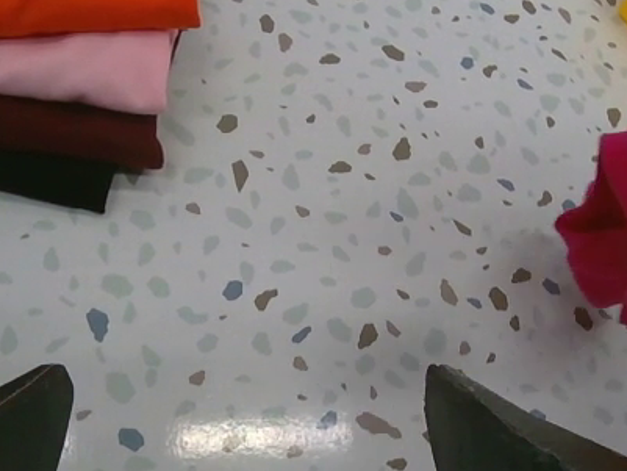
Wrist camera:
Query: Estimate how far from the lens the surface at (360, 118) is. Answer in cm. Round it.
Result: ~50 centimeters.
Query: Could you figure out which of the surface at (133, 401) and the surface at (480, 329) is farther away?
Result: The surface at (480, 329).
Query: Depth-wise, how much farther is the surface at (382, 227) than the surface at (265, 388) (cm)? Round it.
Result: ~8 centimeters.
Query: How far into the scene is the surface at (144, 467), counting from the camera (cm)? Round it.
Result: ~34 centimeters.
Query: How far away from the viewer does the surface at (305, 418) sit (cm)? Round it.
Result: ~37 centimeters.
